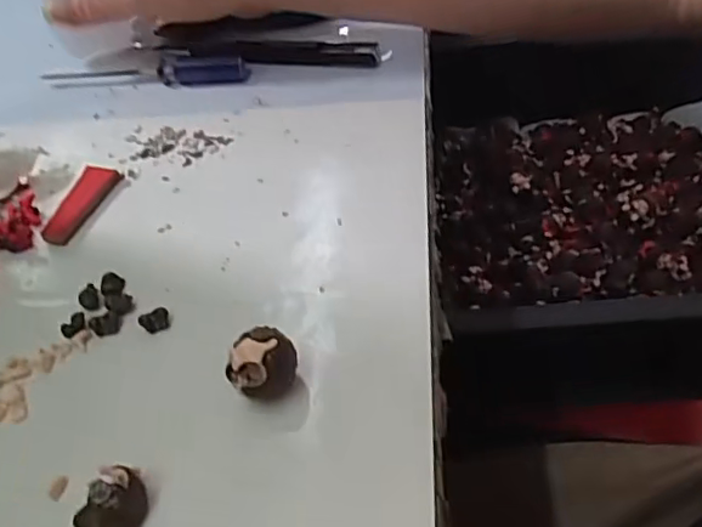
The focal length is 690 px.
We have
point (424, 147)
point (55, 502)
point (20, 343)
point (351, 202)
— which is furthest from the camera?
point (424, 147)

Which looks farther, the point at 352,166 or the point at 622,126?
the point at 622,126

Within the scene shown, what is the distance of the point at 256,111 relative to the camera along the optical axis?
1.233 feet

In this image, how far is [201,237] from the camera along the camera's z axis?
0.31 m

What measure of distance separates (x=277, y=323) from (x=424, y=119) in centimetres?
14.5

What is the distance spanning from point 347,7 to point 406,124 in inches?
2.80

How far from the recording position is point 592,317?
48.0cm

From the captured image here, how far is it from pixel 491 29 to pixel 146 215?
0.20 m

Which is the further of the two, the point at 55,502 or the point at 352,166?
the point at 352,166

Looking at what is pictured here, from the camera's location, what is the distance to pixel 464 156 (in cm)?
74.6

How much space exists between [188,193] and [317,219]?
68 mm

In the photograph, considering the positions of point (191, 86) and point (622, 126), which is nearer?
point (191, 86)

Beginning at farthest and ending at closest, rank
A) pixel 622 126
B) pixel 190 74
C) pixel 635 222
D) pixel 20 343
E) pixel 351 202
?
pixel 622 126
pixel 635 222
pixel 190 74
pixel 351 202
pixel 20 343

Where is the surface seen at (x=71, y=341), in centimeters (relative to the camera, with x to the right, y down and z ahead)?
(-11.2, 3.1, 27.6)

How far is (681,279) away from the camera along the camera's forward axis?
60.2 centimetres

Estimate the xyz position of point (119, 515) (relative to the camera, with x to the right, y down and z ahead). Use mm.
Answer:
(-72, 78, 214)

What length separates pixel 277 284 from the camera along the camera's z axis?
292 mm

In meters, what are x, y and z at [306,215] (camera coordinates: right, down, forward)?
(-0.020, -0.022, 0.315)

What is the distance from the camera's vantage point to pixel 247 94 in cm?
39.6

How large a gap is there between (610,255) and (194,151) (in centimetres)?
42.5

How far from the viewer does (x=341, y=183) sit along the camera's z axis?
321 millimetres

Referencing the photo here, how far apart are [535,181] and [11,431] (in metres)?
0.58

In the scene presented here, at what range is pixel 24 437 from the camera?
0.830ft
